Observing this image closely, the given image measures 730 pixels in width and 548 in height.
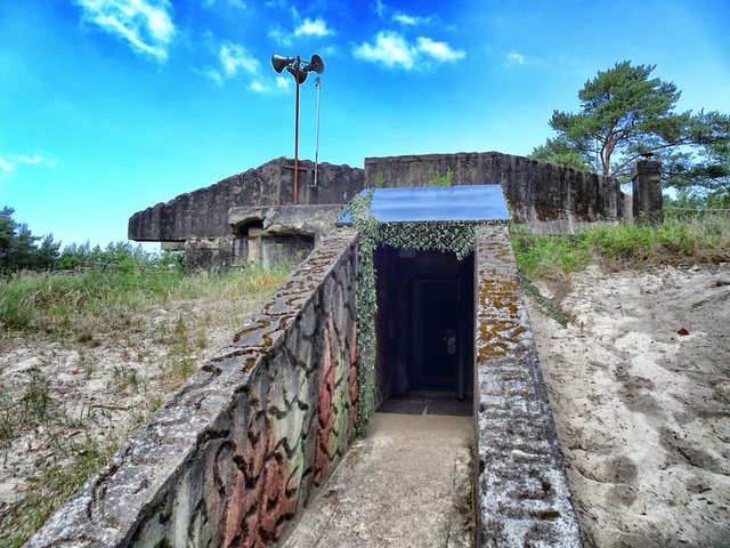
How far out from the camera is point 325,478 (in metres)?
3.40

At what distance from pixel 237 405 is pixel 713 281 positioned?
4405 millimetres

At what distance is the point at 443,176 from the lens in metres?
7.69

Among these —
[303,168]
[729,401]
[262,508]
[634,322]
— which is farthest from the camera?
[303,168]

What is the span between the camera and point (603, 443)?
295cm

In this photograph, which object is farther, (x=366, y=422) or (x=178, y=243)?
(x=178, y=243)

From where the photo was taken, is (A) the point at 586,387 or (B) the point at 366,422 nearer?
(A) the point at 586,387

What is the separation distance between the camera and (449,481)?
132 inches

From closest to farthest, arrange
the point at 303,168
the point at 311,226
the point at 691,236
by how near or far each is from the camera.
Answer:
1. the point at 691,236
2. the point at 311,226
3. the point at 303,168

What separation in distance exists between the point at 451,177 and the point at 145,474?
21.1 ft

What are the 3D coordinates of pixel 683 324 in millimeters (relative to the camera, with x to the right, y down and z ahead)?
(2614, 416, 3953)

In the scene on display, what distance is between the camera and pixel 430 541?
8.88 ft

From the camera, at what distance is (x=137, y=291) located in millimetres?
5848

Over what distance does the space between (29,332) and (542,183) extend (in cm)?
741

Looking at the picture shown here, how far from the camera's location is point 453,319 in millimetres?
8008

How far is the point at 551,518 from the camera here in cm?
185

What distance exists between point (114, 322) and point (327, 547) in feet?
11.0

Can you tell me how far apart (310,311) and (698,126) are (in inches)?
705

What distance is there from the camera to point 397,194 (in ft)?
17.9

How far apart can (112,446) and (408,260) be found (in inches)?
198

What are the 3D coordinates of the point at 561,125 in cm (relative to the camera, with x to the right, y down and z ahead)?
(754, -570, 1847)

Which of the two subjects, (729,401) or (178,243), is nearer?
(729,401)

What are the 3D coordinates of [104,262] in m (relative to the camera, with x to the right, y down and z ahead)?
(-4.57, -0.21, 8.45)
